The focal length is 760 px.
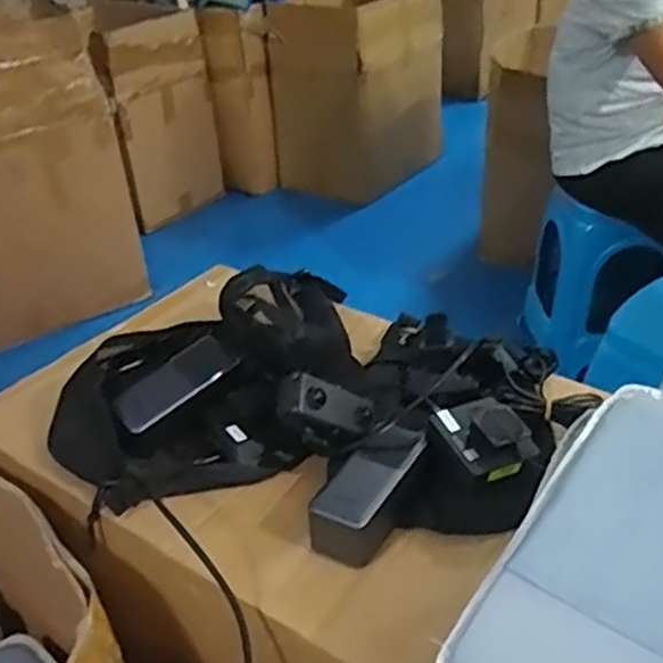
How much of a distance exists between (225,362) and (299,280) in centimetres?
19.0

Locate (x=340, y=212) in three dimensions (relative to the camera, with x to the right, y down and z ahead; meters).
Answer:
(0.035, -0.451, 2.898)

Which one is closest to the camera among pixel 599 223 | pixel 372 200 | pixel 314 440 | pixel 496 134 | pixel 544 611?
pixel 544 611

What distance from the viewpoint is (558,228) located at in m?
1.874

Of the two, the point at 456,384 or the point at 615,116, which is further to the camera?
the point at 615,116

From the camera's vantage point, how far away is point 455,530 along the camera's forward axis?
25.24 inches

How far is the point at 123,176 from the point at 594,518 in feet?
6.267

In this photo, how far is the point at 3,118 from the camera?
192.9 centimetres

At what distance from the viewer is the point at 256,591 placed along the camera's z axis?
1.946 ft

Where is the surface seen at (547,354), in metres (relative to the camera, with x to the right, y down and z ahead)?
(0.225, 0.024, 0.791)

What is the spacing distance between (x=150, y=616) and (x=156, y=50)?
83.54 inches

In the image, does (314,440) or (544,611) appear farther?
(314,440)

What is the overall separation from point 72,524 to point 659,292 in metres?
1.102

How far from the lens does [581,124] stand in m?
1.660

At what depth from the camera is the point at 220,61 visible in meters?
2.621

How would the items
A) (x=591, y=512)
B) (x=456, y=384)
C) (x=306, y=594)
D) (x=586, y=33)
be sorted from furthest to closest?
(x=586, y=33) > (x=456, y=384) > (x=306, y=594) > (x=591, y=512)

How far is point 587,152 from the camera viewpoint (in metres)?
1.688

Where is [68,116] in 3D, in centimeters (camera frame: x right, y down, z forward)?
(-66.9, -54.7, 196.6)

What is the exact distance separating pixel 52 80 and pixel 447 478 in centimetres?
168.0

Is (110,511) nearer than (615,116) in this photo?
Yes

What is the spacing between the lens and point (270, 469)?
0.713m

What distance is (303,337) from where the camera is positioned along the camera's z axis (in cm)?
78.2

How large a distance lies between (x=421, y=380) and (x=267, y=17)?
2115 mm
